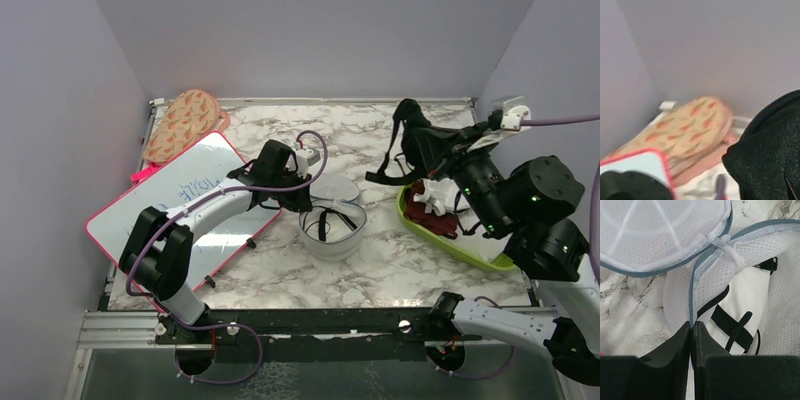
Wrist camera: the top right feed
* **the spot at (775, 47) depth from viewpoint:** 850mm
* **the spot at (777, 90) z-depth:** 911mm
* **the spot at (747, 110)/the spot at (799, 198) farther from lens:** the spot at (747, 110)
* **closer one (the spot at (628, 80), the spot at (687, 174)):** the spot at (687, 174)
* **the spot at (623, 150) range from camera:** 990mm
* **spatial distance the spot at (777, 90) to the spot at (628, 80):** 366mm
